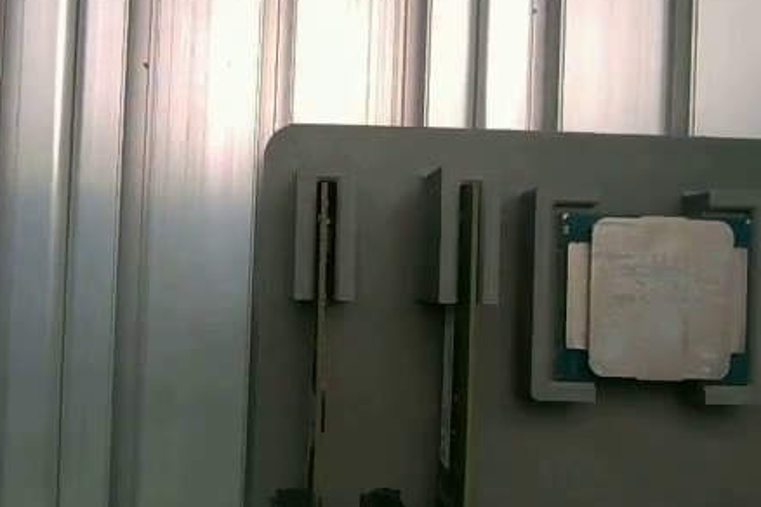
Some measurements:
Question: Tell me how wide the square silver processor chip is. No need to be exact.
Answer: 0.04 meters

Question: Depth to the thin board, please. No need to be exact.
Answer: 0.18 meters

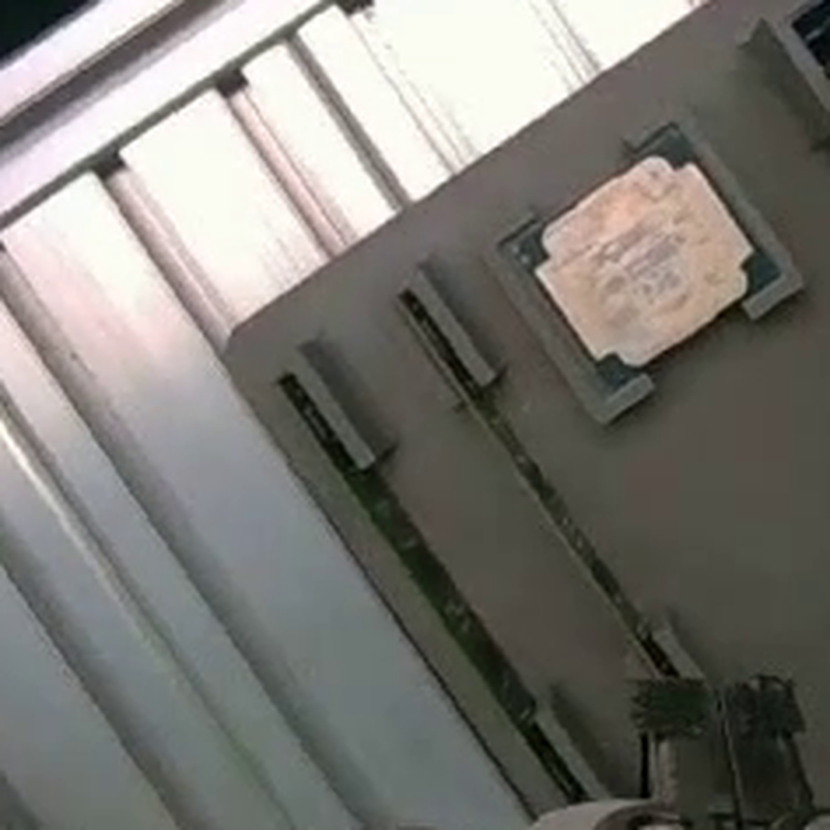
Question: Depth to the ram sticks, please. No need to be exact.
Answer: 0.36 meters

